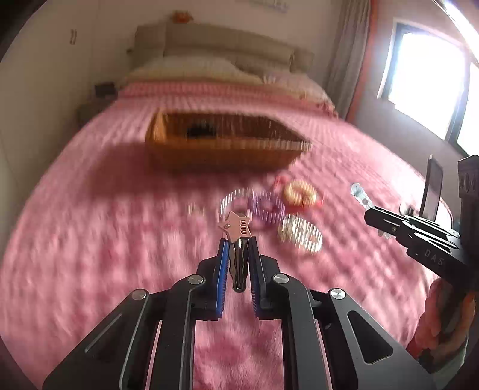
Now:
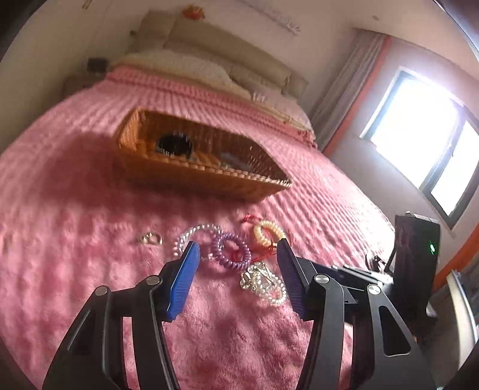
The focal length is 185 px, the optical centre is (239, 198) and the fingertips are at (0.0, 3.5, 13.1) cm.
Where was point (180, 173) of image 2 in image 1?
[211, 155]
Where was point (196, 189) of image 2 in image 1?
[227, 166]
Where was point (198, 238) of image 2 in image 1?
[235, 204]
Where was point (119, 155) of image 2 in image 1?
[153, 151]
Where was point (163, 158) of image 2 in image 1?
[193, 145]
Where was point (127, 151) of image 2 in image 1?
[160, 146]
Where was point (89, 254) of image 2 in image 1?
[141, 230]
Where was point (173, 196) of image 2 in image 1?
[207, 175]
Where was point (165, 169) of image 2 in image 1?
[197, 154]
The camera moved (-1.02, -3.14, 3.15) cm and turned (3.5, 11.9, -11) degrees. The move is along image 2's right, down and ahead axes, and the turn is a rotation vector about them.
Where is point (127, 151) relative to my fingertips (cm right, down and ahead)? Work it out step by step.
Match in image 1: (160, 146)
Lens distortion: too large to triangulate
Depth ≈ 17.0 cm
Right of the camera ≈ -12.3 cm
Down from the camera ≈ -5.1 cm
Offset = (right, down, depth) - fingertips = (-12.3, -5.1, 17.0) - (0.0, 3.5, 13.1) = (-12.3, -8.6, 3.9) cm
If I closed now, would that point be between the fingertips? no
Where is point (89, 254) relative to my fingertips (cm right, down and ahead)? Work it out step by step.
Match in image 1: (141, 230)
Lens distortion: too large to triangulate
Depth ≈ 12.4 cm
Right of the camera ≈ -14.0 cm
Down from the camera ≈ 5.2 cm
Offset = (right, down, depth) - fingertips = (-14.0, 5.2, 12.4) - (0.0, 3.5, 13.1) = (-14.0, 1.7, -0.7) cm
If I closed now, would that point be between the fingertips? no
